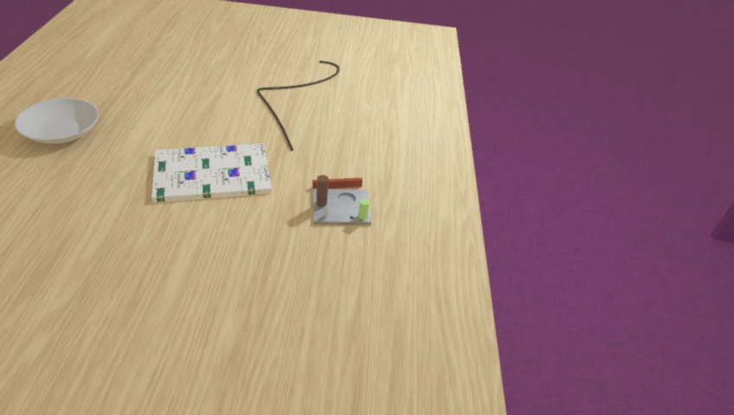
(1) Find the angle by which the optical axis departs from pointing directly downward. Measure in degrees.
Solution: 48
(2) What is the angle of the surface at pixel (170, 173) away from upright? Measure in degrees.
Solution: 90
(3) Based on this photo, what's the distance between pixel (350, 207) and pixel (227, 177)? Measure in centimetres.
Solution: 26.0
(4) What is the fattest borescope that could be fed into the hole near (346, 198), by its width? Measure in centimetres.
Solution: 3.7
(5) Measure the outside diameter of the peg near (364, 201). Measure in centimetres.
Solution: 1.8
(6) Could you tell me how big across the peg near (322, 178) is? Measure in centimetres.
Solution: 2.2
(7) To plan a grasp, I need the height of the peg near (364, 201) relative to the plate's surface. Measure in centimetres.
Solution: 3.8
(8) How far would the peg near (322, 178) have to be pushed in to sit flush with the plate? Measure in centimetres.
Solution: 6.4
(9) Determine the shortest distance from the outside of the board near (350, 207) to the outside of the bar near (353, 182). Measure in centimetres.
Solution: 0.8
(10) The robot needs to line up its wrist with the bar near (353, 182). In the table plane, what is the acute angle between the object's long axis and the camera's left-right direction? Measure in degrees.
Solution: 11
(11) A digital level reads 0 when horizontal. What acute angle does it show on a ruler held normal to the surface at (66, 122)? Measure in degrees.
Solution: 88
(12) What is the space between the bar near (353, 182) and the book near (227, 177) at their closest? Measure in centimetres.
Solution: 8.5
